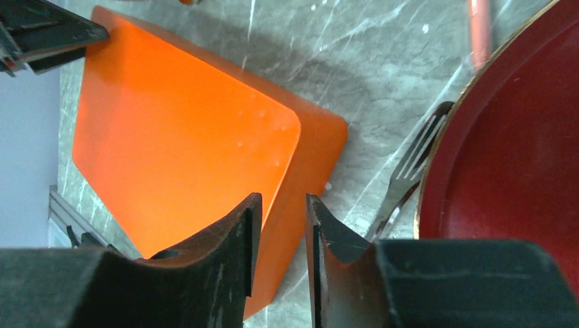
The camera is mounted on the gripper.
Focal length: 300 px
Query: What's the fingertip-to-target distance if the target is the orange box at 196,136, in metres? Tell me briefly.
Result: The separation between the fingertips and the orange box at 196,136 measures 0.117m.
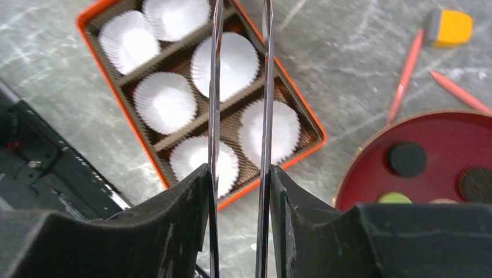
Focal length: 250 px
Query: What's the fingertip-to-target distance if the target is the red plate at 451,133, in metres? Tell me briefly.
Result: The separation between the fingertips and the red plate at 451,133 measures 0.327m.
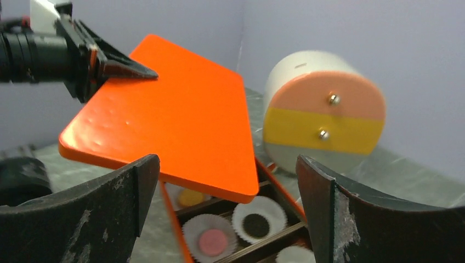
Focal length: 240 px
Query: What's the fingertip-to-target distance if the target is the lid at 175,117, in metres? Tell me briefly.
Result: The separation between the fingertips and the lid at 175,117 measures 0.168m.
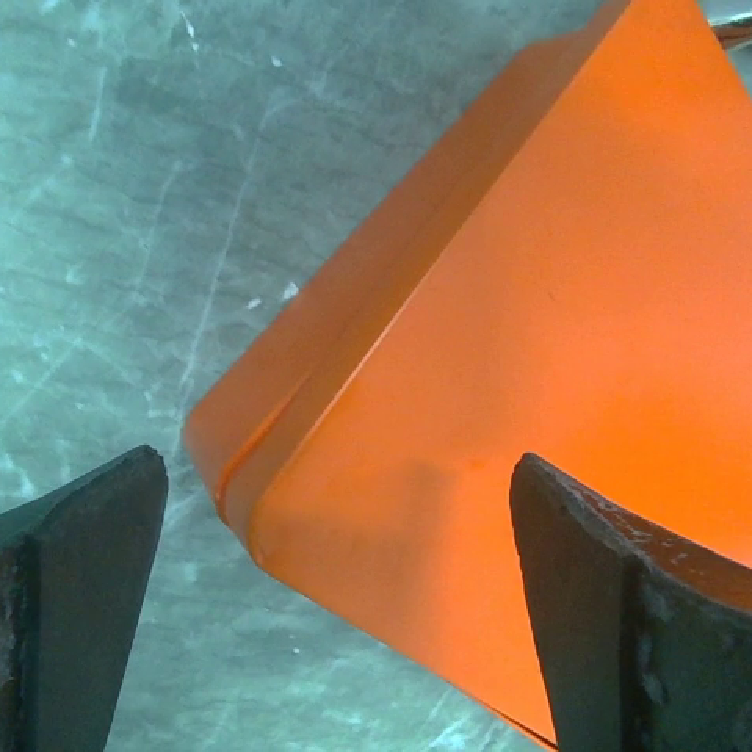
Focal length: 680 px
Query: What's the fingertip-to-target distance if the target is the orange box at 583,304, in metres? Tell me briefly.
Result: The separation between the fingertips and the orange box at 583,304 measures 0.091m.
